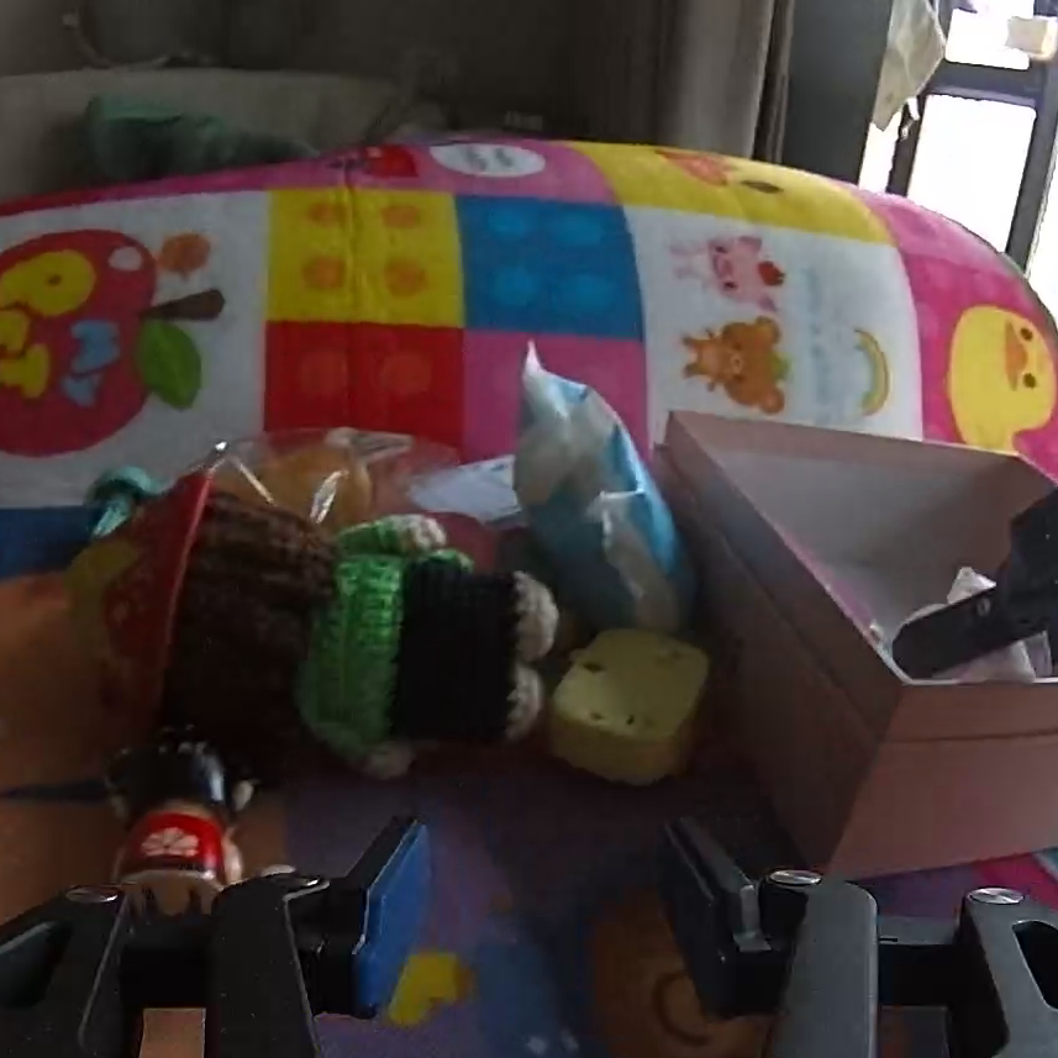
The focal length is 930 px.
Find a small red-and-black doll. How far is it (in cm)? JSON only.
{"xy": [175, 824], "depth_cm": 19.6}
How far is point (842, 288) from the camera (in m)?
0.527
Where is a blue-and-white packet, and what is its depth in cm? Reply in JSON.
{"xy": [600, 503], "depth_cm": 27.3}
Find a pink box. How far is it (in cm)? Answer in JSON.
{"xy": [968, 712], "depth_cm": 21.8}
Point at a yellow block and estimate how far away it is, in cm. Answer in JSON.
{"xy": [627, 706], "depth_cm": 26.4}
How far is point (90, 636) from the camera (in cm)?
23.0
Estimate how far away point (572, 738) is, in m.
0.259
